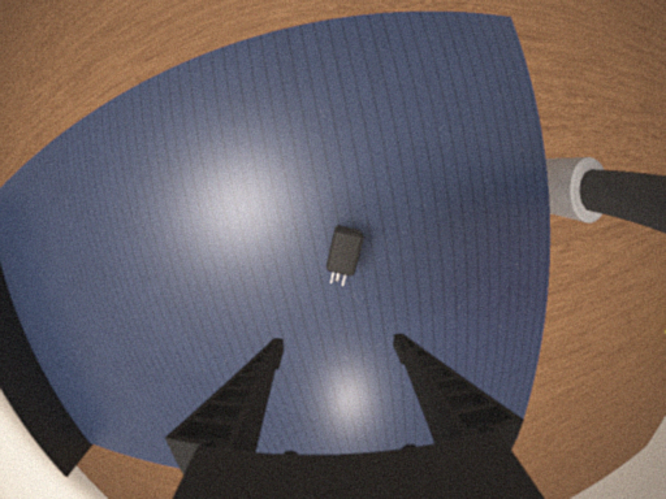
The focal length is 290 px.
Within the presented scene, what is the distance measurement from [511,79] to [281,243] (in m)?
0.351

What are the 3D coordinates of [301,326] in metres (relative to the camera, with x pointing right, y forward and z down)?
(-0.040, 0.352, 0.097)

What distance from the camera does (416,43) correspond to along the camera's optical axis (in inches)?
10.40

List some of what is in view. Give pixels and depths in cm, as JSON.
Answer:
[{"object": "charger", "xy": [344, 251], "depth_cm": 29.1}]

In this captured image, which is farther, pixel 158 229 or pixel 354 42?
pixel 158 229

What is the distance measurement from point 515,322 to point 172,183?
49.3 centimetres

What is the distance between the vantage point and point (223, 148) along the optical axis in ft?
0.993

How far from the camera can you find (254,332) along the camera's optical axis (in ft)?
1.171

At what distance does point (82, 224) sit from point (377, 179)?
0.442 metres

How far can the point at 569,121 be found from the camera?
1.034m

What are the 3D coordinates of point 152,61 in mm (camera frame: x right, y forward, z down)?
(-910, 1043, -950)

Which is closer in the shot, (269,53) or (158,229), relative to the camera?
(269,53)

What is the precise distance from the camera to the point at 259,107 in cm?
29.0

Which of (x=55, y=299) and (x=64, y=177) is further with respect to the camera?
(x=55, y=299)

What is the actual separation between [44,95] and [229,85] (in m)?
2.188

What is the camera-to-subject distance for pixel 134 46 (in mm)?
1014

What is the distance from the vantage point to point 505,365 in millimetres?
360

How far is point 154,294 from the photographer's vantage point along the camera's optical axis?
352 mm
